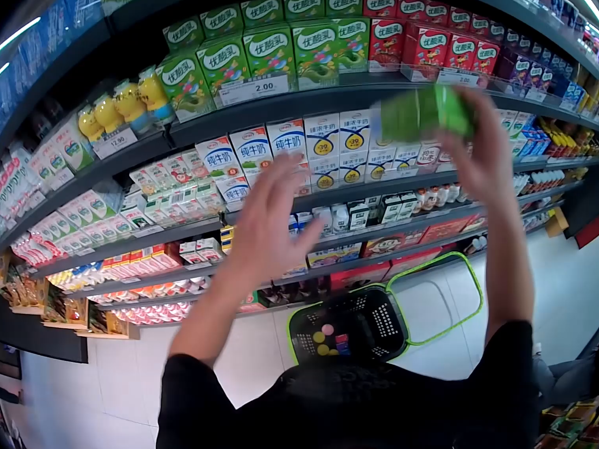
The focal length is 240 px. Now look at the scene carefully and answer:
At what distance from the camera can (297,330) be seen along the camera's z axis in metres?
1.053

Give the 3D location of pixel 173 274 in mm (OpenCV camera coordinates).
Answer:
(-495, 191, 846)

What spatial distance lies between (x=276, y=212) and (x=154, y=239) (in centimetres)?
60.1

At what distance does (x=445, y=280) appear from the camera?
131.9 centimetres

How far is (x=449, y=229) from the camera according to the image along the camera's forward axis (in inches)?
37.77

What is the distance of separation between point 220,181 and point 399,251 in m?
0.840

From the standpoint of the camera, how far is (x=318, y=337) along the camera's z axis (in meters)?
1.207

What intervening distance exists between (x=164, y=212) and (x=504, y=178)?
0.613m

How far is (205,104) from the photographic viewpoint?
317 mm

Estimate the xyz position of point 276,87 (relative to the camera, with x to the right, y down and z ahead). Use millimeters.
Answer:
(-37, -202, 317)

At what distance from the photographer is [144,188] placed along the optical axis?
0.482 metres

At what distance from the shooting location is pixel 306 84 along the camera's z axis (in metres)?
0.326

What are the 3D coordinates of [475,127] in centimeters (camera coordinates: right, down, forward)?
(17.4, -10.0, 18.2)

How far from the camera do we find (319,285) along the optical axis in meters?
1.158

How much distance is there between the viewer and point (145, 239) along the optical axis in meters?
0.635
